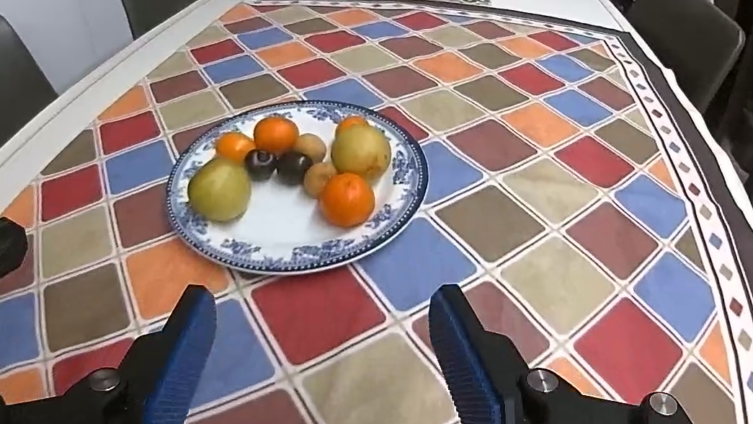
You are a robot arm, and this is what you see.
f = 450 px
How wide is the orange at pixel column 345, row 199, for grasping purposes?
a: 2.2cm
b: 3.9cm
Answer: b
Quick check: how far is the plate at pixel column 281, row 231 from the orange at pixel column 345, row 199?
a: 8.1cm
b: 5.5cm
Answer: b
